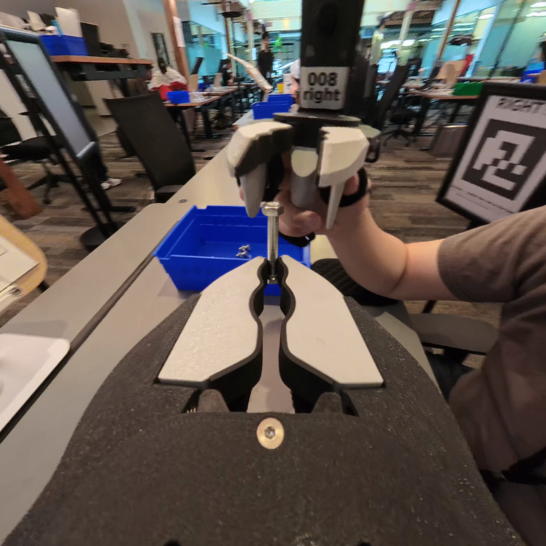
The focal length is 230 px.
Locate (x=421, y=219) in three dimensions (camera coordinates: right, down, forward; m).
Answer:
(1.370, -0.497, 2.112)

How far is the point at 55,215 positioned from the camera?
2.35 m

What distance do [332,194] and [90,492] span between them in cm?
14.5

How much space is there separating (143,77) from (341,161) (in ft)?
10.70

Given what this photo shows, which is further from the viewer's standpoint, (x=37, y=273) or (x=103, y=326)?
(x=103, y=326)

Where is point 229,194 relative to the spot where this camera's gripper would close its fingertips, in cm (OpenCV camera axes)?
(-18.2, -32.1, 81.0)

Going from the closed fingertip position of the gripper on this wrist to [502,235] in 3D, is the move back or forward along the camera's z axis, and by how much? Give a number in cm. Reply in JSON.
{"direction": "forward", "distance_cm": 14.2}

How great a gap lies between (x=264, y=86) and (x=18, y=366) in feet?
7.70

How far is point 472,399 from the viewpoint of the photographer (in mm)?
357

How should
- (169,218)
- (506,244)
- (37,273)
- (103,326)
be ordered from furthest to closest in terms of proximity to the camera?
(169,218) → (103,326) → (37,273) → (506,244)

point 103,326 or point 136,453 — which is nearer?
point 136,453

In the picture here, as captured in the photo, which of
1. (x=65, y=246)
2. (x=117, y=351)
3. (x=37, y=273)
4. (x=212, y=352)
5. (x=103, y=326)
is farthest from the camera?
(x=65, y=246)

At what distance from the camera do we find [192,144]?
451.5 cm

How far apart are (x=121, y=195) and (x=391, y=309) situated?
10.457 feet

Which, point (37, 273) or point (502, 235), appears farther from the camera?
point (37, 273)

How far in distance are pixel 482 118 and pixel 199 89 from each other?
18.379 feet

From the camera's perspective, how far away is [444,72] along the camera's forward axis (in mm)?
3429

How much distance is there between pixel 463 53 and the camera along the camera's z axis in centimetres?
426.7

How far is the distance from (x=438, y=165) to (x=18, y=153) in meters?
4.90

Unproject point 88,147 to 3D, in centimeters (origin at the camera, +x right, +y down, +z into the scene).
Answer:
(-66.1, -44.8, 82.0)

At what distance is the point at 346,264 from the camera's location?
0.35 meters

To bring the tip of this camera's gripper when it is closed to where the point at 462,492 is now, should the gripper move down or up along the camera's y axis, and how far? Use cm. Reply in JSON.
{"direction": "down", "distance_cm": 5.1}

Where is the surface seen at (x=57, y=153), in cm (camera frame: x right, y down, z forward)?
(-140.0, -77.3, 148.5)

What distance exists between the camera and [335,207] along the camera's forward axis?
144mm

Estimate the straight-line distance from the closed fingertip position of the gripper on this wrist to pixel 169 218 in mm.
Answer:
708

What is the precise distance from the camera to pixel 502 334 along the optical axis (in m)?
0.31

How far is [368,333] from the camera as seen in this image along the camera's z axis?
79 millimetres
